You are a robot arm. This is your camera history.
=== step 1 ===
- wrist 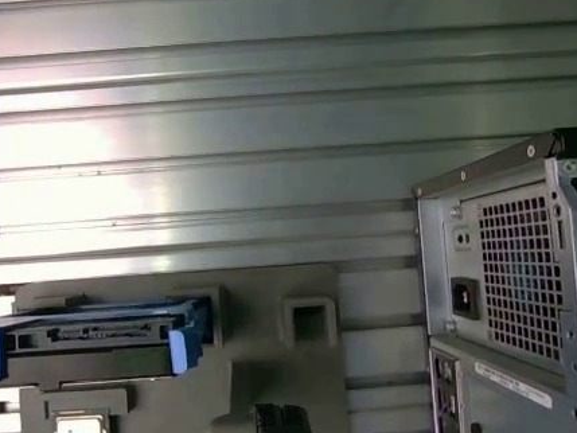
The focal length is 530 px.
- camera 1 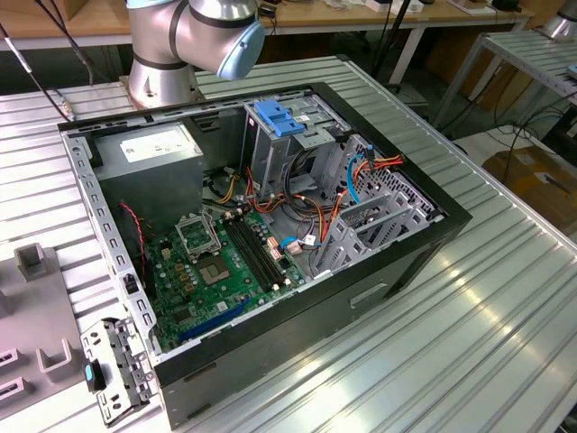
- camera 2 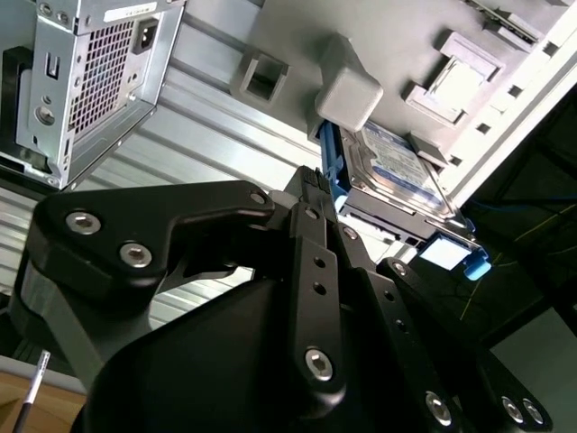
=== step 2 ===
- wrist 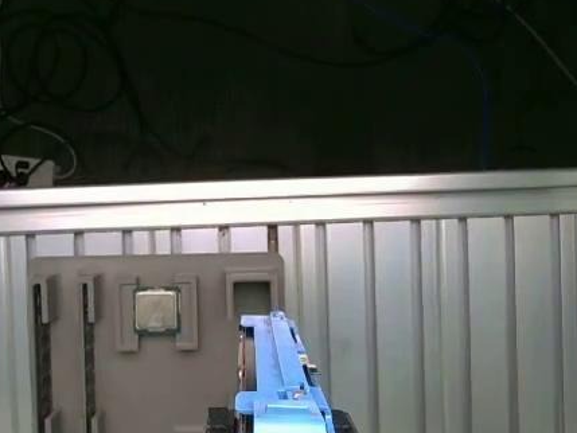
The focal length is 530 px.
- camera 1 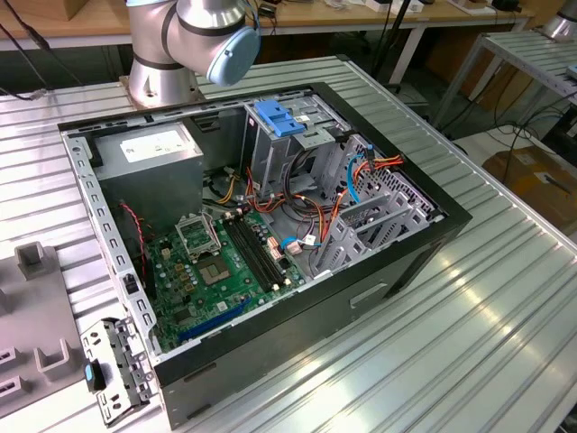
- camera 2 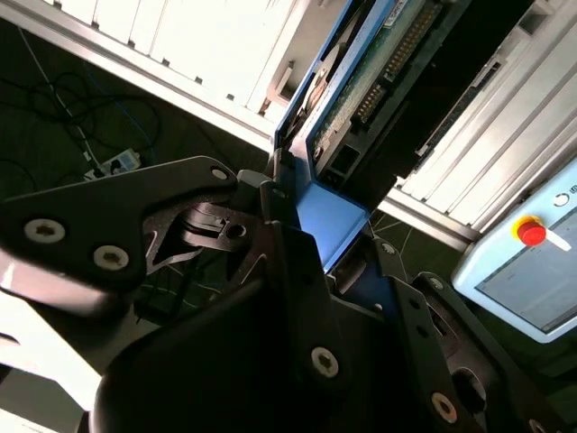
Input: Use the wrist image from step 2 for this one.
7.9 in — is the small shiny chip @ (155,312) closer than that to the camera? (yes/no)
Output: no
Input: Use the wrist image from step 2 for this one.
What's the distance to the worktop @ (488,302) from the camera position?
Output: 18.1 in
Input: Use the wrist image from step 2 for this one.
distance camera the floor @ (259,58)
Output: 49.9 in
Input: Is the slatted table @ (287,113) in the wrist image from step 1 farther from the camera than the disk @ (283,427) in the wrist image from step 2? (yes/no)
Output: yes
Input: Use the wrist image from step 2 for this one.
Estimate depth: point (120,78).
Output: 48.6 in
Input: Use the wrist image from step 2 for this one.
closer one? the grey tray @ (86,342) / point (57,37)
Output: the grey tray @ (86,342)
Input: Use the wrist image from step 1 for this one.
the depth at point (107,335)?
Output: 8.0 in
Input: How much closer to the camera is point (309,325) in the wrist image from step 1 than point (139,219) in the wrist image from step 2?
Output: 3.2 in
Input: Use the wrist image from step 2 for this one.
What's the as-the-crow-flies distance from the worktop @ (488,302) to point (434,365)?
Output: 2.8 in
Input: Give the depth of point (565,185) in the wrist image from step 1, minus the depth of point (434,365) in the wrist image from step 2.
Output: -9.6 in
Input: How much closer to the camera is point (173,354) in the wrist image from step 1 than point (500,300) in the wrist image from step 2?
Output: 10.4 in
